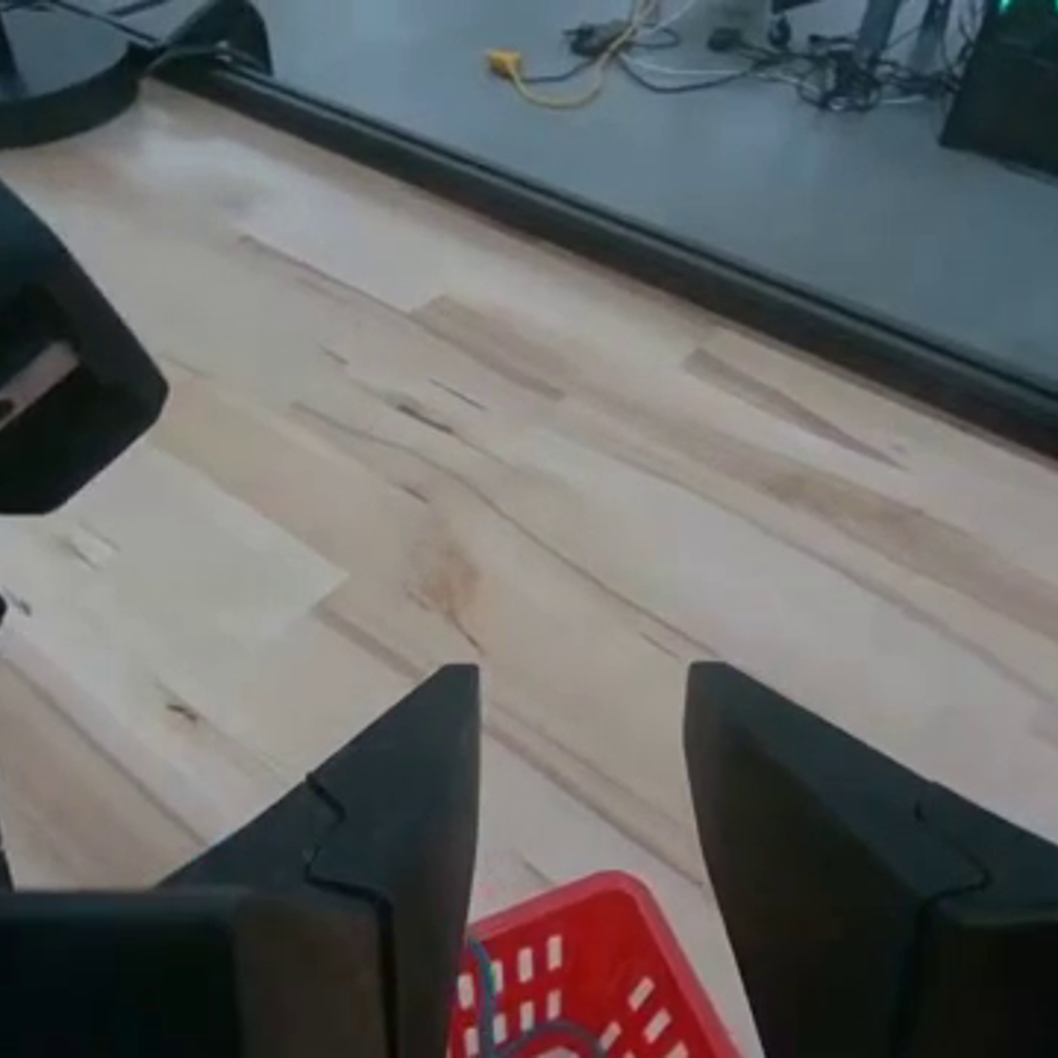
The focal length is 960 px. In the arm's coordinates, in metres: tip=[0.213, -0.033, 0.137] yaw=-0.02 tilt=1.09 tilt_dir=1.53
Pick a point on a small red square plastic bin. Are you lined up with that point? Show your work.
Small red square plastic bin: pixel (580, 985)
Spot straight below the gripper: (521, 1017)
Gap right in the picture ≈ 0.014 m
Gap up in the picture ≈ 0.007 m
Picture right, in the arm's axes = (cos(yaw), sin(yaw)) = (cos(-0.02), sin(-0.02)) = (1.000, -0.020)
Picture up, in the arm's axes = (-sin(yaw), cos(yaw)) = (0.020, 1.000)
Move = gap right · picture right + gap up · picture up = 0.014 · (1.000, -0.020) + 0.007 · (0.020, 1.000) = (0.014, 0.007) m
New position = tip + move = (0.213, -0.033) + (0.014, 0.007) = (0.227, -0.026) m
Length of the move = √(0.014² + 0.007²) = 0.016 m
Lined up (within 0.02 m)? 0.016 < 0.02, so yes
